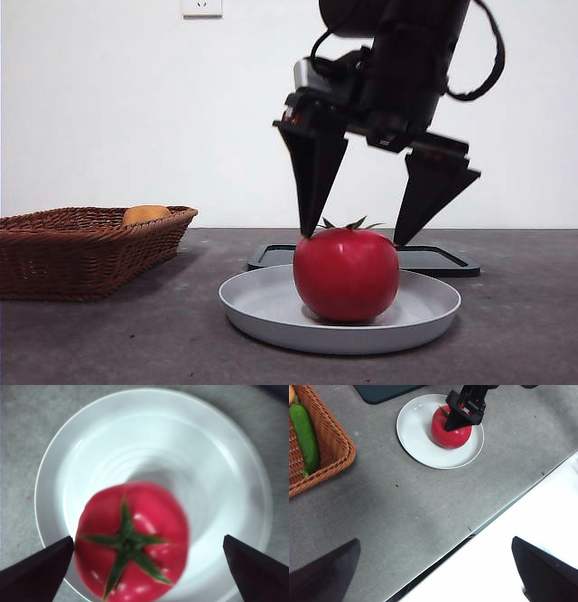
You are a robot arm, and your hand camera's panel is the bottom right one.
the cucumber at (305, 432) left-right relation to gripper	left
forward end effector travel left to the cucumber at (305, 432) (metres)	0.26
the cucumber at (305, 432) above/below tool axis (wrist cam) (metres; positive means up)	0.05
